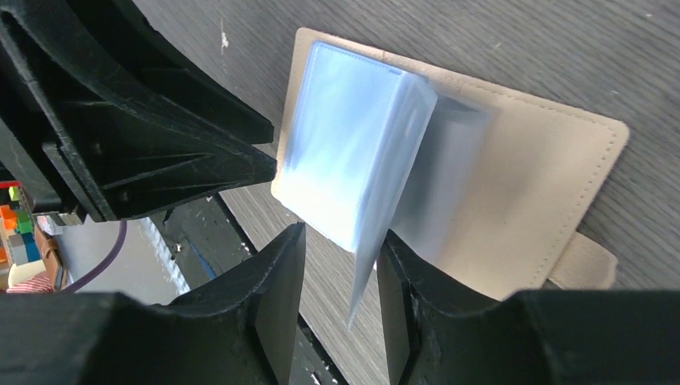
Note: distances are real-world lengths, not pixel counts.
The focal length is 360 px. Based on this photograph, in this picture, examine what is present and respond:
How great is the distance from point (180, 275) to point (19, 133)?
0.238 m

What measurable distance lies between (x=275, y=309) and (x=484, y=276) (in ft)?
0.331

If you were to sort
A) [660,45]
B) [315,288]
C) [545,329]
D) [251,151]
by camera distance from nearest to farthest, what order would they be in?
1. [545,329]
2. [660,45]
3. [251,151]
4. [315,288]

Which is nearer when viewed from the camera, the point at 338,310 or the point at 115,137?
the point at 115,137

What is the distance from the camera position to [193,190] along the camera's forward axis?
18.4 cm

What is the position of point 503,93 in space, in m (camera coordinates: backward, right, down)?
(-0.137, 0.064, -0.039)

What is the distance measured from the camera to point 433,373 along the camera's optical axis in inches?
2.42

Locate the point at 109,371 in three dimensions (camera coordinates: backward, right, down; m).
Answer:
(-0.033, -0.021, 0.017)

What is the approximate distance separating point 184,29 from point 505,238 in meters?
0.274

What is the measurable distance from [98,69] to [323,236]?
0.448ft

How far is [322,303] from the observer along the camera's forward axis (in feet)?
0.742

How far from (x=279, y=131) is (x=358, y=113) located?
0.073m

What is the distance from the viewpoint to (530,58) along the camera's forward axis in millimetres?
131

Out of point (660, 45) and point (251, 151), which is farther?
point (251, 151)

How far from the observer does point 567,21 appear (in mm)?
122

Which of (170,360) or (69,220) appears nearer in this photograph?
(170,360)

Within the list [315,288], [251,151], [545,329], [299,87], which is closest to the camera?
[545,329]

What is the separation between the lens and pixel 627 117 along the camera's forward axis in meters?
0.116

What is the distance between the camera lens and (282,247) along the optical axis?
11.4 cm

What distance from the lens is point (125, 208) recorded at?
0.171m

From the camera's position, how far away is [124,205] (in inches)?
6.73

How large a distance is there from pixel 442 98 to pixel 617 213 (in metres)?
0.077

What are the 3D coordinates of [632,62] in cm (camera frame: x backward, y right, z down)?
(-11.3, 9.4, -4.2)
